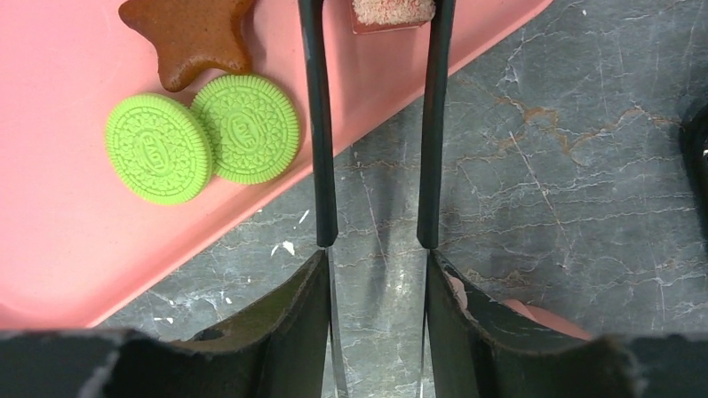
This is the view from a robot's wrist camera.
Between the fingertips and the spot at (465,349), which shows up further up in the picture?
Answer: The fingertips are further up in the picture.
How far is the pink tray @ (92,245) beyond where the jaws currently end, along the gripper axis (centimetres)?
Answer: 1.8 centimetres forward.
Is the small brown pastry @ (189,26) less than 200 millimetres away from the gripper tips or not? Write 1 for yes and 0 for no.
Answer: 1
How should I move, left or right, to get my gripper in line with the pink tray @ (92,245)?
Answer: For the pink tray @ (92,245), it's left.
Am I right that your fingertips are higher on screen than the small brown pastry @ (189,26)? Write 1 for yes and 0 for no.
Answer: 0.
